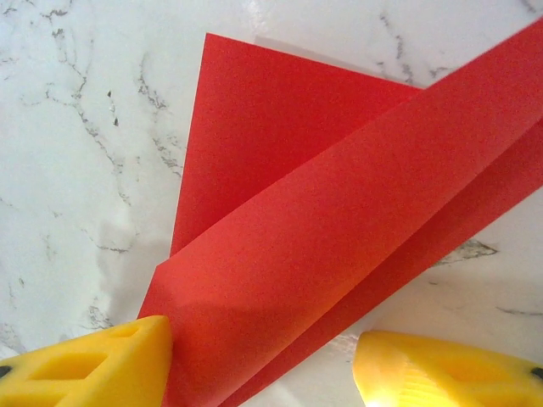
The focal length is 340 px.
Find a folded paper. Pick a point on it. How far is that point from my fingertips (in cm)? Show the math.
Where the fingertips would meet: at (273, 335), depth ~ 9.3 cm
Folded paper: at (339, 220), depth ~ 7.5 cm
Ahead = object depth - fingertip depth = 7.5 - 9.3 = -1.8 cm
Right of the fingertips ~ 1.5 cm
Down from the fingertips ~ -3.3 cm
Straight-line distance = sqrt(ahead**2 + right**2 + down**2) = sqrt((-1.8)**2 + 1.5**2 + (-3.3)**2) = 4.0 cm
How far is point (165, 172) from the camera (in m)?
0.113
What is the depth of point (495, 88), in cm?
6.2
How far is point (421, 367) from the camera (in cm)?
6.5
